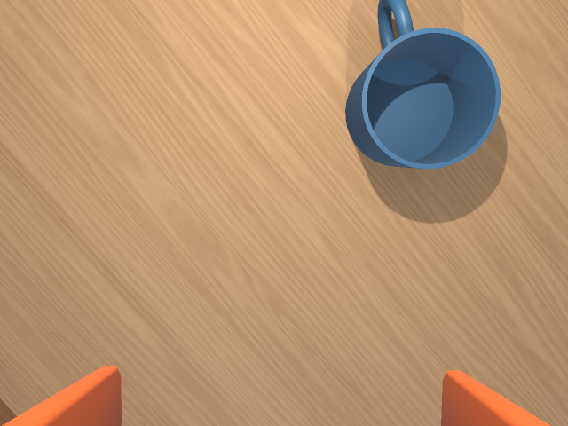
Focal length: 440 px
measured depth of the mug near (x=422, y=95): 35 centimetres
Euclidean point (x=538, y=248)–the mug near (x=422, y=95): 16 centimetres
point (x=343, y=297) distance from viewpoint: 38 centimetres
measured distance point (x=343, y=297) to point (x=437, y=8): 24 centimetres
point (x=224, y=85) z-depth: 36 centimetres
